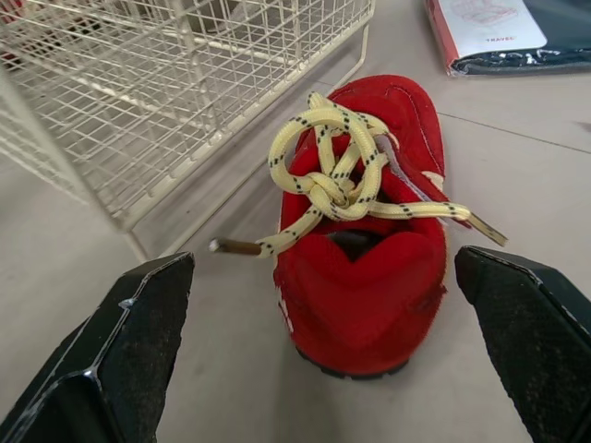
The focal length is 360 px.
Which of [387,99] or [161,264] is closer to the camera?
[161,264]

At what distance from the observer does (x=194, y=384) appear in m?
0.12

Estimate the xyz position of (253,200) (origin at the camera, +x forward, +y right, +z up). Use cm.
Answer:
(18.0, -2.0, 1.3)

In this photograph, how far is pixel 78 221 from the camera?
0.18 m

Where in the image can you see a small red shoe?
(366, 249)

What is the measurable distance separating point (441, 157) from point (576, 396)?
122mm

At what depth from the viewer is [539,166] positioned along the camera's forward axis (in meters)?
0.18

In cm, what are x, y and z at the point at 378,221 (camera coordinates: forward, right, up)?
(11.3, 2.6, 0.2)

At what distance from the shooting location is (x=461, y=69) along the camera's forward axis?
0.755 feet

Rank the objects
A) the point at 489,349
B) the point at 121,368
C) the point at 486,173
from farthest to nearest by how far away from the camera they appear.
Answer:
the point at 486,173, the point at 489,349, the point at 121,368

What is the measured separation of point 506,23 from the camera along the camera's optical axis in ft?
0.77

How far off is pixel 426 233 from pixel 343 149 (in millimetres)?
36

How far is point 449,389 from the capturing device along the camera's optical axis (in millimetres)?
117

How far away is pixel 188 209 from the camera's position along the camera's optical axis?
0.592 feet

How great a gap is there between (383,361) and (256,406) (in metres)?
0.04

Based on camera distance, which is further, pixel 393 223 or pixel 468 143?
pixel 468 143

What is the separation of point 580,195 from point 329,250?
136 millimetres

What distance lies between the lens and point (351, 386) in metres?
0.12
